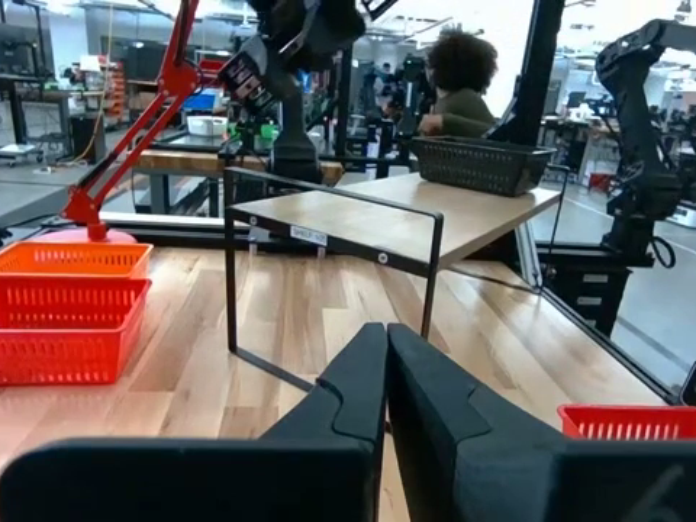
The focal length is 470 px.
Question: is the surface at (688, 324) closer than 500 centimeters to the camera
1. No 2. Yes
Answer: 2.

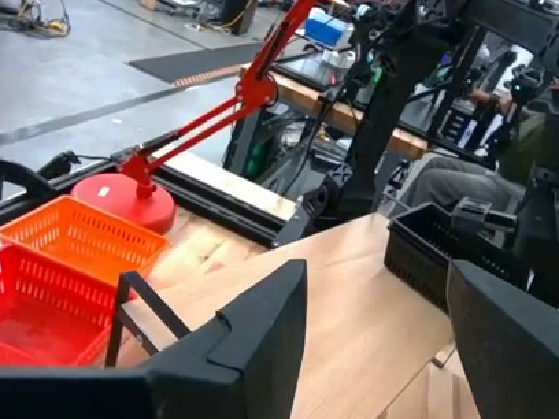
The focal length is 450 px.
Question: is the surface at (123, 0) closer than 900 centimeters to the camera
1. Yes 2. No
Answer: 1.

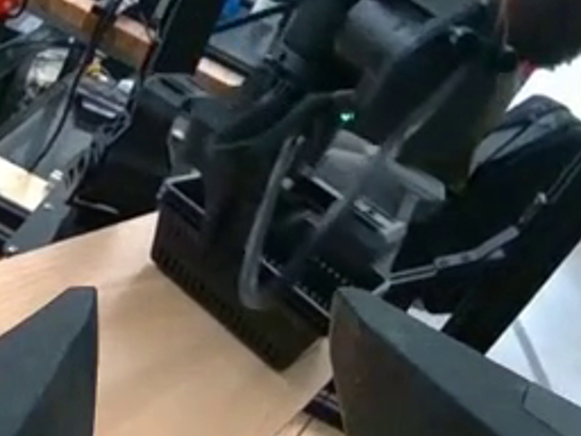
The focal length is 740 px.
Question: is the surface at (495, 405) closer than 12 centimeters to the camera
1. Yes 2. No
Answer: 1.

